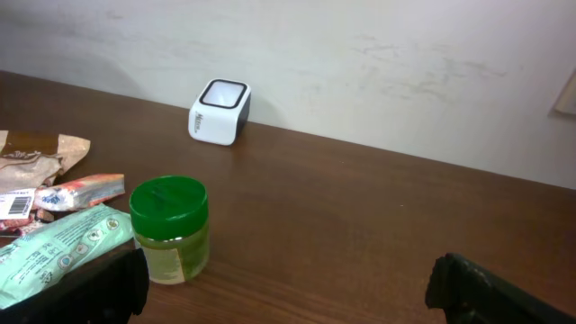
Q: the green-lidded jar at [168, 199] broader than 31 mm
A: Yes
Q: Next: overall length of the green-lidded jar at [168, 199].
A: Approximately 101 mm
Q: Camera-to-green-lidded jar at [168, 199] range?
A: Approximately 257 mm
